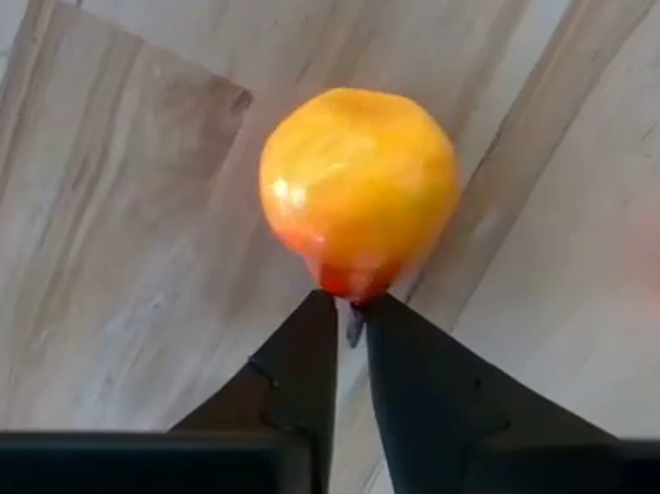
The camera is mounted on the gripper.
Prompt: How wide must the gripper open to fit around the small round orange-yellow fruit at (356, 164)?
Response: 3.2 cm

